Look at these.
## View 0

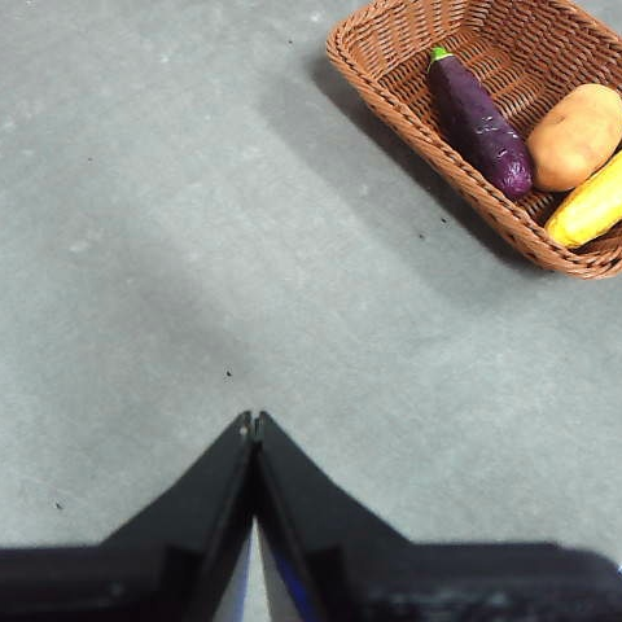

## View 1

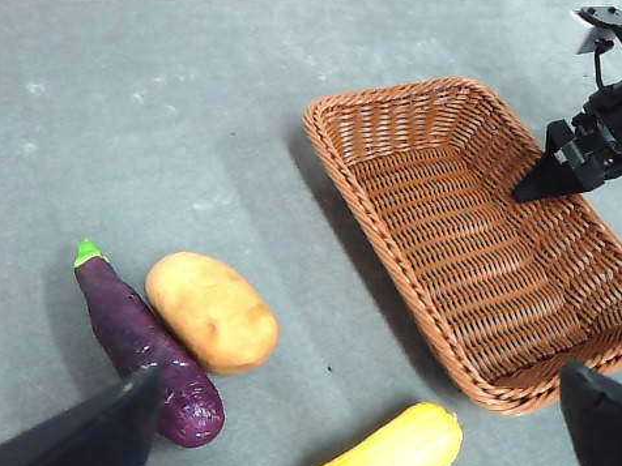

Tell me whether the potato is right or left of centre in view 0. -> right
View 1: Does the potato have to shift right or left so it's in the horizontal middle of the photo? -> right
